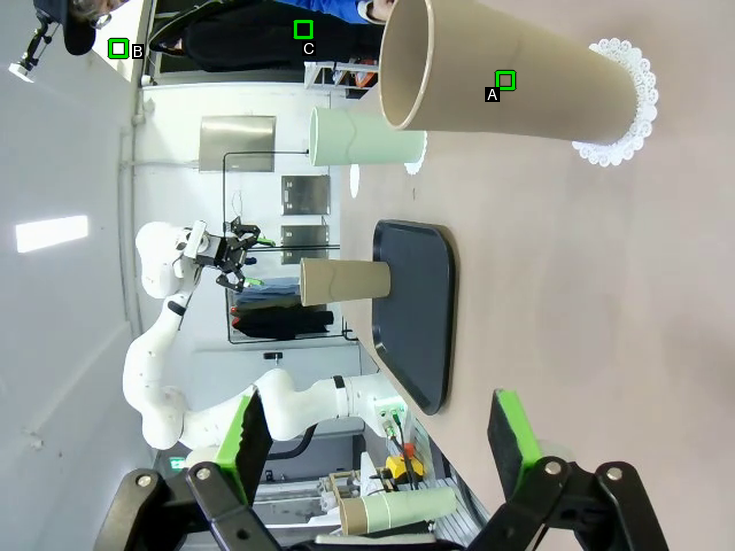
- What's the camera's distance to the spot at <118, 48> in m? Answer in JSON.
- {"value_m": 2.99}
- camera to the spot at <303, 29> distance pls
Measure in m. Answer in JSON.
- {"value_m": 1.92}
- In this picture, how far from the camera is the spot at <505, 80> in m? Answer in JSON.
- {"value_m": 0.19}
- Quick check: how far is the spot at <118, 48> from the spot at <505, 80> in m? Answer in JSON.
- {"value_m": 4.33}
